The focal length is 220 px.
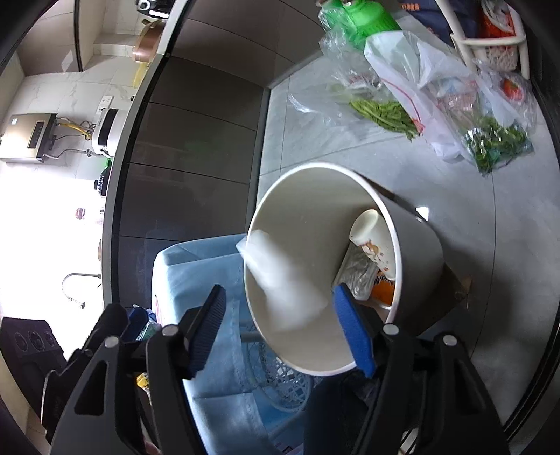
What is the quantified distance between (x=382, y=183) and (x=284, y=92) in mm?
874

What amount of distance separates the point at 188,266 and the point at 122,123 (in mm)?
1130

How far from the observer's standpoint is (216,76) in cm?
97.7

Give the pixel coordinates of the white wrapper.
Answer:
[284, 280]

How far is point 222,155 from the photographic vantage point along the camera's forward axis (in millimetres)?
1055

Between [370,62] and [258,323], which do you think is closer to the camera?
[258,323]

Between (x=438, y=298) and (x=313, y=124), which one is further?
(x=313, y=124)

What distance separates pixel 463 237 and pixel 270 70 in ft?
4.12

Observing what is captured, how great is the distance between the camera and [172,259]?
29.8 centimetres

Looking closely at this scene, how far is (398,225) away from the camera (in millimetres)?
126

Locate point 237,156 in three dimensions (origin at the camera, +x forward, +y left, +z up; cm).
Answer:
(110.8, 23.6, 41.6)

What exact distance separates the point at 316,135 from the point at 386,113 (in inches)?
14.61

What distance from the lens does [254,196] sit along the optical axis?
118.7 centimetres

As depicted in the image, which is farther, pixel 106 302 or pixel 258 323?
pixel 106 302

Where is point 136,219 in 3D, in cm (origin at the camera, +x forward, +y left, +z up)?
(81.2, 65.0, 5.8)

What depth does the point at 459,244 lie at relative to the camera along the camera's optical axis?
1.351 ft

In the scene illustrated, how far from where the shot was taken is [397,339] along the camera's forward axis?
0.214 ft

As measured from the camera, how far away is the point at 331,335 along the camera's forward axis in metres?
0.25
